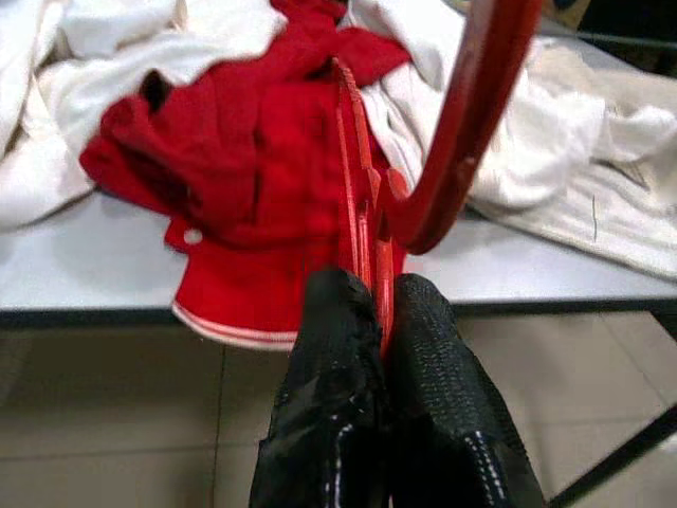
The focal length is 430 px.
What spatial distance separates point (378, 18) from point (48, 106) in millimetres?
291

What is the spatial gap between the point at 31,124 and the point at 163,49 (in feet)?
0.342

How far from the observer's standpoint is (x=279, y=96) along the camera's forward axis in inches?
11.44

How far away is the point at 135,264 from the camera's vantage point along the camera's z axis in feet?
0.790

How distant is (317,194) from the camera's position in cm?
24.2

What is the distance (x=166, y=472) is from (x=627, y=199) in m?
0.889

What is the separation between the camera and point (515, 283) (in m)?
0.278

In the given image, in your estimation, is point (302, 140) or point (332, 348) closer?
point (332, 348)

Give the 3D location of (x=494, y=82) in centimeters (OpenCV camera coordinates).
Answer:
(2.4, -2.6, 6.5)

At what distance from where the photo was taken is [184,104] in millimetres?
261

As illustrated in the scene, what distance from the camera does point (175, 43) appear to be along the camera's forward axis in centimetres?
32.3

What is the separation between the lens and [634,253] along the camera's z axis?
31.3 centimetres

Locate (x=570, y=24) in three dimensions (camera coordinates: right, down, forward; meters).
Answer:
(0.489, -0.479, 0.905)

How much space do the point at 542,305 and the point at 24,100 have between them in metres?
0.362

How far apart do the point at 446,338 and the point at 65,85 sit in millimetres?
340

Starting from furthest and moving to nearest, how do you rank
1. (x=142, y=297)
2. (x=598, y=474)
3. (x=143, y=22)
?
(x=598, y=474) > (x=143, y=22) > (x=142, y=297)

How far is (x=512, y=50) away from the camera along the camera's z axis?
0.065 meters

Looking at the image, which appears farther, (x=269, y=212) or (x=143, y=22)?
(x=143, y=22)

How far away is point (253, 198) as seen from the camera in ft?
0.784

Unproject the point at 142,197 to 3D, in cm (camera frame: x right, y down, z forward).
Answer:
(-12.2, -3.4, 26.8)

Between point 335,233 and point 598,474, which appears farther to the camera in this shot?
point 598,474

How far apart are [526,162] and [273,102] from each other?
7.17 inches

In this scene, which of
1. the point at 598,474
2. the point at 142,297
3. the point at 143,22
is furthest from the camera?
the point at 598,474
